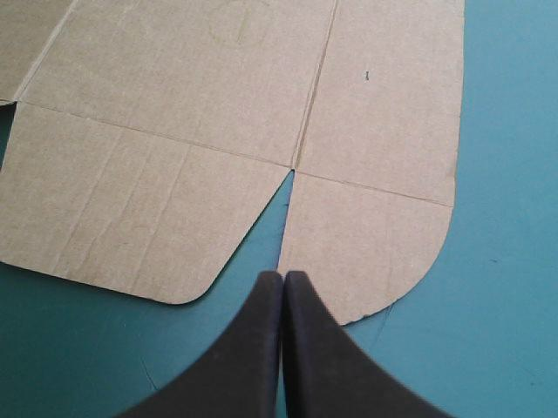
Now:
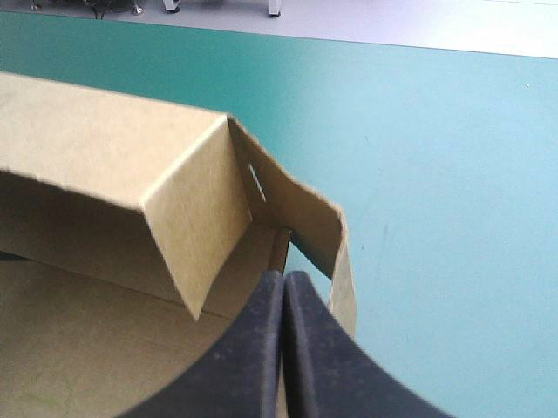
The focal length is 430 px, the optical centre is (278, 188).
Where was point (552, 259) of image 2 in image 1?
out of view
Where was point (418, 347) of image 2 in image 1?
[436, 123]
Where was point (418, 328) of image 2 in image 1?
[436, 101]
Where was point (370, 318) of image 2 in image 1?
[370, 86]
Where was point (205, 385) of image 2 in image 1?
on the gripper
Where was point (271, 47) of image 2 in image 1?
out of view
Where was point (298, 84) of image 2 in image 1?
out of view
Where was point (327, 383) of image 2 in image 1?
on the gripper
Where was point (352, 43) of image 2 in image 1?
out of view
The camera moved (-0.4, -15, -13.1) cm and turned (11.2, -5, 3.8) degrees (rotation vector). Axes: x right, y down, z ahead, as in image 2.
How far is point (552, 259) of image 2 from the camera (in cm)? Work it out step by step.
Match in image 1: out of view, so can't triangulate
Depth by eye ~ 47.0 cm
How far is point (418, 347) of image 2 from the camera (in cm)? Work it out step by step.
Match in image 1: (436, 123)
Lens distortion: small
Without the rotation = (436, 123) rotated by (-11.2, 5, -3.8) degrees = (476, 195)
Shift in y = 195 - 347 = -152 px
Pixels from centre = 195 - 188 = 7 px
Depth = (focal length * move down - pixels from centre * move ahead) / shift = (430 * (-15) - 7 * (-13.1)) / (-152) = (-6450 - (-91.7)) / (-152) = -6358.3 / (-152) = 41.8 cm
